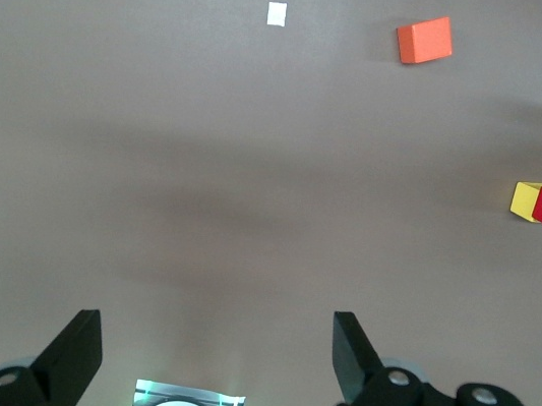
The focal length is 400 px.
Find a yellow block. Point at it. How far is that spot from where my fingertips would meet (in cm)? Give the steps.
Where the fingertips would meet: at (218, 320), depth: about 16.4 cm
Yellow block: at (526, 194), depth: about 59.2 cm
Ahead = object depth - fingertip depth = 59.2 - 16.4 = 42.8 cm
Right of the fingertips: about 43.9 cm
Down from the fingertips: about -2.7 cm
Straight-line distance = sqrt(ahead^2 + right^2 + down^2) = sqrt(42.8^2 + 43.9^2 + (-2.7)^2) = 61.4 cm
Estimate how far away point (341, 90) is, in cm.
56.5
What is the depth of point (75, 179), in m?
0.591
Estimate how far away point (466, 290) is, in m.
0.662
